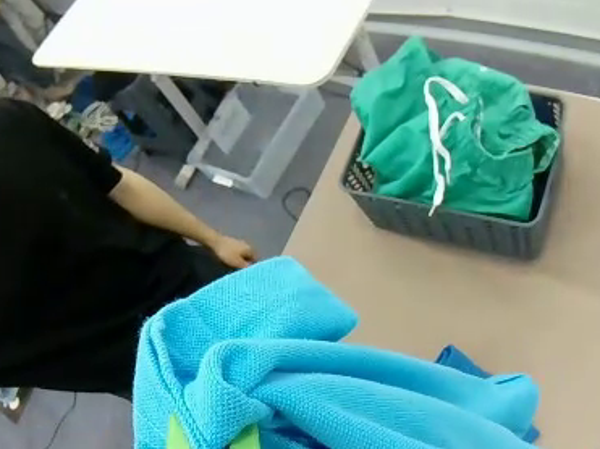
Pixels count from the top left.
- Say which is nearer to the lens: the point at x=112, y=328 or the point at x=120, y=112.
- The point at x=112, y=328
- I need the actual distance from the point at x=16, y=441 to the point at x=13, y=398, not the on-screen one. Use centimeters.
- 19 cm
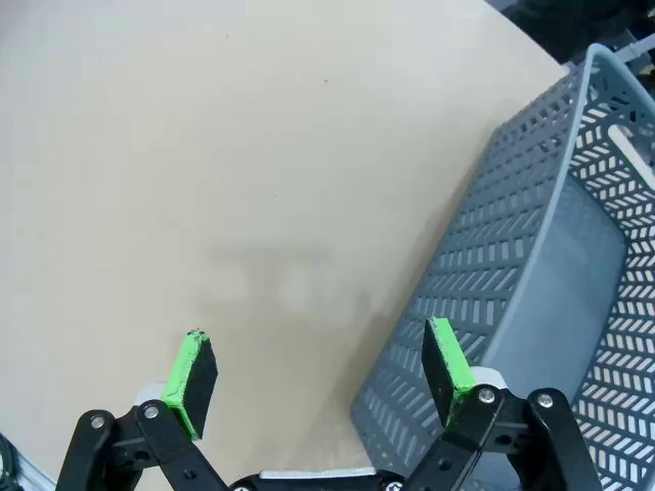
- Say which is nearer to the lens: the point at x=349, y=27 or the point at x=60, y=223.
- The point at x=60, y=223
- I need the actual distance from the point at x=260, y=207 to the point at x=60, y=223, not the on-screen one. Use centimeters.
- 15 cm
